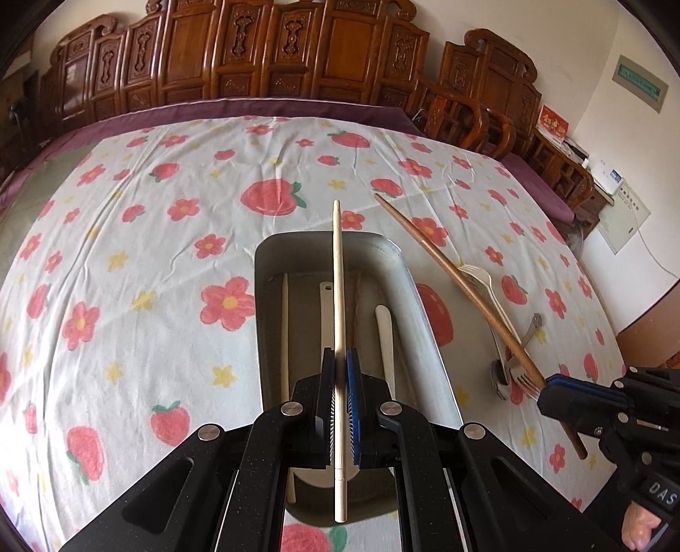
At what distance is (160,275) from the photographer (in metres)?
0.22

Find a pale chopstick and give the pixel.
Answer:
(339, 277)

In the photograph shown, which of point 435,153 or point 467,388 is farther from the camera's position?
point 435,153

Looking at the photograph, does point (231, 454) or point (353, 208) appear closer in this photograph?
point (231, 454)

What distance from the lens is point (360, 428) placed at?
0.07 m

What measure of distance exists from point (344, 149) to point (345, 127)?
0.12 meters

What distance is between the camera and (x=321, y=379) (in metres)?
0.10

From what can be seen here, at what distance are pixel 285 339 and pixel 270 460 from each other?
0.16 metres

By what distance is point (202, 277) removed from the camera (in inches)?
9.16

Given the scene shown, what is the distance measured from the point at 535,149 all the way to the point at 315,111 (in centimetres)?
126.0

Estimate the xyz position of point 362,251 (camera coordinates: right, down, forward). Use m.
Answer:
(0.020, -0.022, 0.242)

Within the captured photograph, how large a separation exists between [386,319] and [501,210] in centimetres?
38.5

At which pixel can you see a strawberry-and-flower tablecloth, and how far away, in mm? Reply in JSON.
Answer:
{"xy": [137, 255], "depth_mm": 231}

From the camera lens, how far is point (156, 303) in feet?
0.67

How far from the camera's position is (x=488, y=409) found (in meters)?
0.20

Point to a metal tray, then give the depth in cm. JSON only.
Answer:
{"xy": [417, 307], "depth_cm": 19.8}

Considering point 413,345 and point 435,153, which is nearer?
point 413,345

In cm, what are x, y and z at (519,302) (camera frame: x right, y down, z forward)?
(24.0, 3.3, 29.9)

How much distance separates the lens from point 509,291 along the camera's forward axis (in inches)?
12.05

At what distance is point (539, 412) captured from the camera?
0.21 metres
